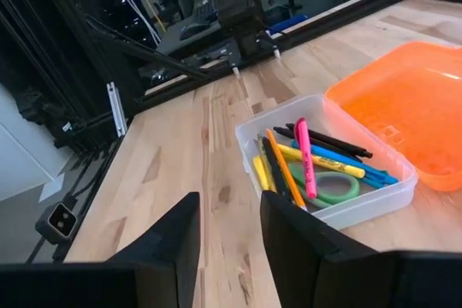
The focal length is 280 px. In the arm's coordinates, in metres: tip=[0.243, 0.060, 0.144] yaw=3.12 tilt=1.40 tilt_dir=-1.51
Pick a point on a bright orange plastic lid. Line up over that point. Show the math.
Bright orange plastic lid: at (415, 102)
Going straight down, the gripper lands: below the image
Error right in the image ≈ 0.201 m
Error up in the image ≈ 0.233 m
Image right, in the arm's axes = (cos(yaw), sin(yaw)) = (cos(3.12), sin(3.12)) = (-1.000, 0.022)
Image up, in the arm's axes = (-sin(yaw), cos(yaw)) = (-0.022, -1.000)
Move = error right · image right + error up · image up = 0.201 · (-1.000, 0.022) + 0.233 · (-0.022, -1.000) = (-0.206, -0.229) m
New position = tip + move = (0.243, 0.060) + (-0.206, -0.229) = (0.037, -0.169) m
Distance to move = √((-0.206)² + (-0.229)²) = 0.308 m
Already lined up (within 0.02 m)? 0.308 ≥ 0.02, so no
